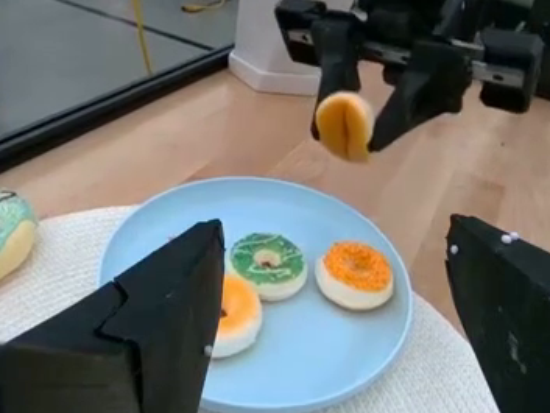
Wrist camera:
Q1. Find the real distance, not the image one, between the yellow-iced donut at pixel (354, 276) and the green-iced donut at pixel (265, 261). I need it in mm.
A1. 56 mm.

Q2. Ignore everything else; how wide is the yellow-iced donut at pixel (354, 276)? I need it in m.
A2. 0.05 m.

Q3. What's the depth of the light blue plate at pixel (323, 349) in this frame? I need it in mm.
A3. 285 mm.

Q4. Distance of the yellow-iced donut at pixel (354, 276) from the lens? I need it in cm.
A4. 31 cm.

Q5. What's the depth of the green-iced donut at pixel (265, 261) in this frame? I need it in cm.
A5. 32 cm.

